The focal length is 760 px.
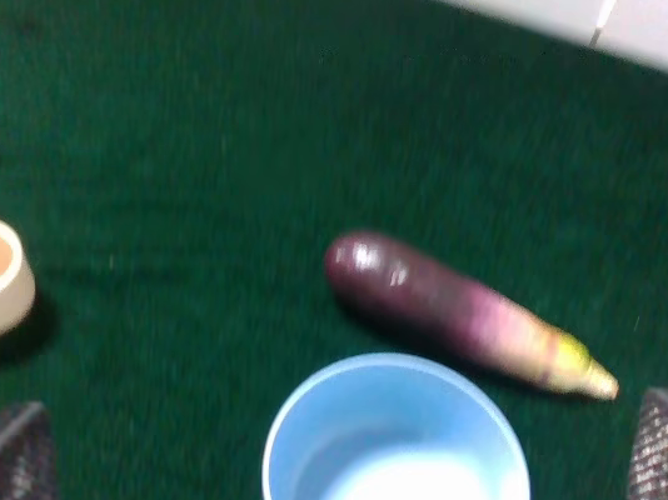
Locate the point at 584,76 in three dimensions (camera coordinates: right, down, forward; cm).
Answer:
(19.5, -13.5, 60.1)

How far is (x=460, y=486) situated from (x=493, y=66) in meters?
0.35

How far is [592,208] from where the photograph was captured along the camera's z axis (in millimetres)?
512

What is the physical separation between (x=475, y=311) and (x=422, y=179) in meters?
0.14

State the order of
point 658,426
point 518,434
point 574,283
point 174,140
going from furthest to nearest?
point 174,140 → point 574,283 → point 518,434 → point 658,426

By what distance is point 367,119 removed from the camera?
0.55 m

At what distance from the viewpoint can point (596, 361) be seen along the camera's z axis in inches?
17.18

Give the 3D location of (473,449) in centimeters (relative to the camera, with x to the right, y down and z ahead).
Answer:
(6.7, 9.6, 36.9)

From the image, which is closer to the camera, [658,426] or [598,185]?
[658,426]

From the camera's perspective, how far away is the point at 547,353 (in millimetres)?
404

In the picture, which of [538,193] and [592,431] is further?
[538,193]

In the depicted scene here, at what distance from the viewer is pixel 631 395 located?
16.68 inches

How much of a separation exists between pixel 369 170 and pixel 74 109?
208 millimetres

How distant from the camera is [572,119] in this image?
567 mm

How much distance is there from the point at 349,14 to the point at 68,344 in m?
0.36

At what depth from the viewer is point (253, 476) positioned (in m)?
0.38

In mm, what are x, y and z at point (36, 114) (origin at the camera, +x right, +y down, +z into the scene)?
(-202, -92, 520)

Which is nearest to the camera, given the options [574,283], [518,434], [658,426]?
[658,426]

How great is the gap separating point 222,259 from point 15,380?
0.430 ft

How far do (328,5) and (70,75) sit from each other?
21.5cm

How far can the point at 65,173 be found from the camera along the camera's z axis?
1.606 ft

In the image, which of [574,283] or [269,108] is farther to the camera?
[269,108]

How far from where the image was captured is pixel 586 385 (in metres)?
0.41
